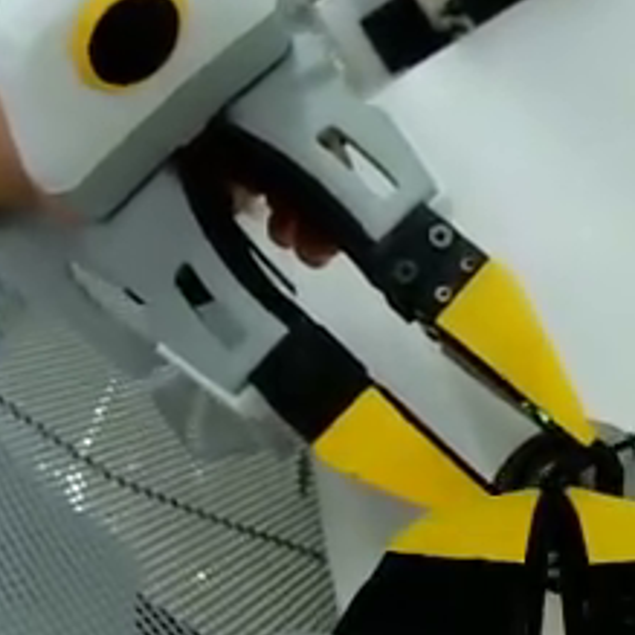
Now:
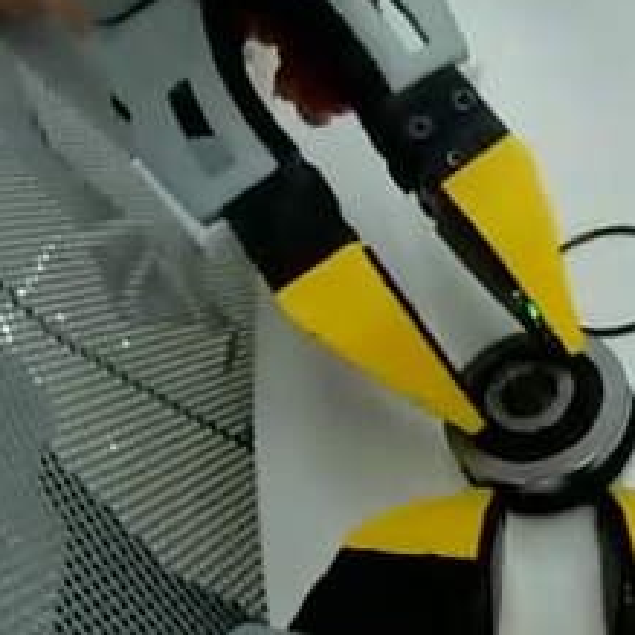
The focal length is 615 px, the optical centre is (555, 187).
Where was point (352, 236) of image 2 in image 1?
[367, 381]
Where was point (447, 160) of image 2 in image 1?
[437, 297]
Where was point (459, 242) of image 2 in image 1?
[466, 363]
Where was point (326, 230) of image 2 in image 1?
[342, 380]
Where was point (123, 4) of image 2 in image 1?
[111, 201]
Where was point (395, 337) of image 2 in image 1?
[420, 456]
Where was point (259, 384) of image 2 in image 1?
[321, 508]
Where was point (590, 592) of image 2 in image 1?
out of view
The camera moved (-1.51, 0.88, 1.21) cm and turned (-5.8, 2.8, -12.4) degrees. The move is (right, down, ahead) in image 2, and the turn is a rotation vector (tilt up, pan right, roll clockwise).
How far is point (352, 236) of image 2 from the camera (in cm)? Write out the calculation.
Match in image 1: (367, 381)
Lens distortion: too large to triangulate
Estimated depth: about 11.5 cm
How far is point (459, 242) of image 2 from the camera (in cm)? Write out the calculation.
Match in image 1: (466, 363)
Lens distortion: too large to triangulate
Estimated depth: about 13.3 cm
